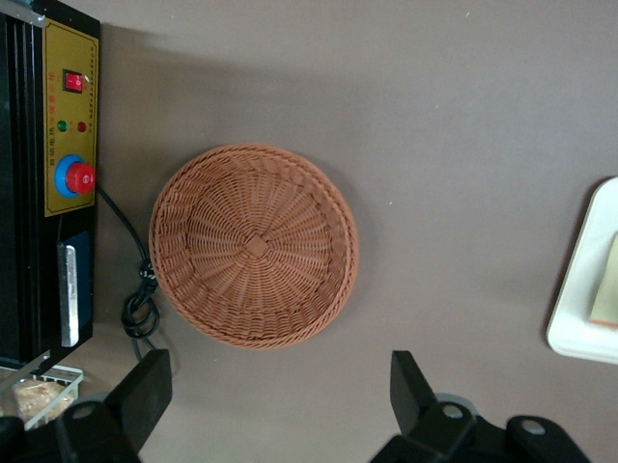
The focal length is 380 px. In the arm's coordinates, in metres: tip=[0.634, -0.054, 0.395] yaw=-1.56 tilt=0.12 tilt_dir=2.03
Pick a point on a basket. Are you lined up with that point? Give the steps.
Basket: at (254, 244)
Spot straight below the gripper: (329, 218)
Offset right in the picture ≈ -0.111 m
Offset up in the picture ≈ -0.045 m
Picture right, in the arm's axes = (cos(yaw), sin(yaw)) = (cos(-1.56), sin(-1.56)) = (0.011, -1.000)
Picture up, in the arm's axes = (-sin(yaw), cos(yaw)) = (1.000, 0.011)
Move = offset right · picture right + offset up · picture up = -0.111 · (0.011, -1.000) + (-0.045) · (1.000, 0.011) = (-0.046, 0.111) m
Goal = tip + move = (0.634, -0.054) + (-0.046, 0.111) = (0.588, 0.057) m
Length of the move = √((-0.046)² + 0.111²) = 0.120 m
Lined up (within 0.02 m)? 0.120 ≥ 0.02, so no
